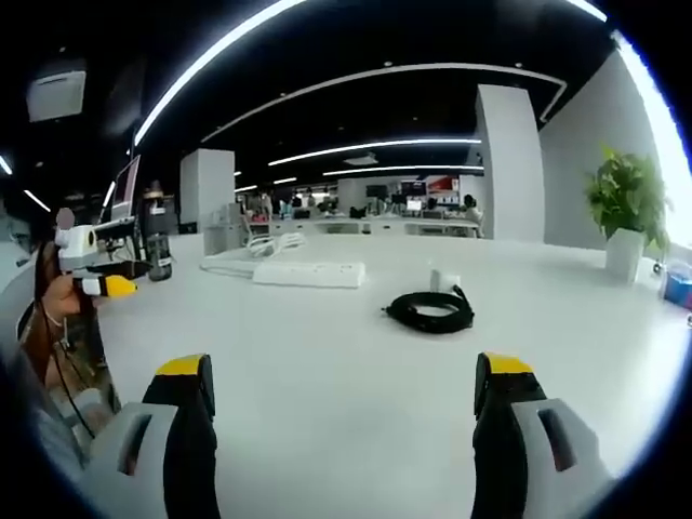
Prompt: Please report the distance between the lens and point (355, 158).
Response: 4.83 m

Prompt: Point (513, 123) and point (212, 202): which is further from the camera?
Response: point (212, 202)

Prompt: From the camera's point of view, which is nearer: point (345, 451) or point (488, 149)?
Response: point (345, 451)

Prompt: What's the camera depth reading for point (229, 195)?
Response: 4.19 m

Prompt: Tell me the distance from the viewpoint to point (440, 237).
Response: 1.03 m

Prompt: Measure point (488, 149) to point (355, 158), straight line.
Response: 3.15 m

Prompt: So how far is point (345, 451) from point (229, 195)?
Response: 4.94 m

